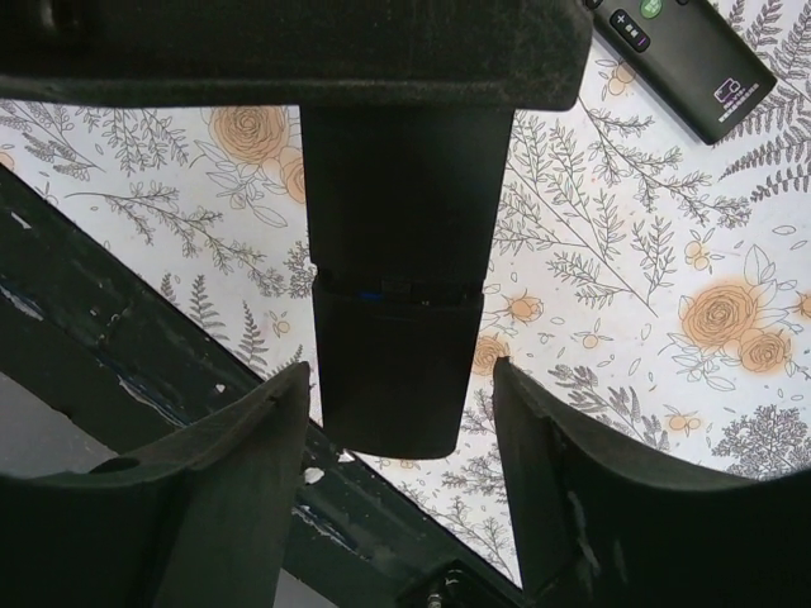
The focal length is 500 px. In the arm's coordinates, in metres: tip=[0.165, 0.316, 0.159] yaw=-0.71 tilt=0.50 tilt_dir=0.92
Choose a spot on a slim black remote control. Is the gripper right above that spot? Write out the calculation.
Slim black remote control: pixel (682, 47)
Going straight down, the gripper lands at: (401, 373)
Error right in the image ≈ 0.125 m
Error up in the image ≈ 0.102 m
Image right, in the arm's axes = (cos(yaw), sin(yaw)) = (cos(-0.71), sin(-0.71)) = (0.758, -0.652)
Image up, in the arm's axes = (-sin(yaw), cos(yaw)) = (0.652, 0.758)
Move = error right · image right + error up · image up = 0.125 · (0.758, -0.652) + 0.102 · (0.652, 0.758) = (0.161, -0.004) m
Goal = tip + move = (0.165, 0.316) + (0.161, -0.004) = (0.326, 0.312) m
Distance to move = √(0.161² + (-0.004)²) = 0.161 m
Lined up (within 0.02 m)? 0.161 ≥ 0.02, so no
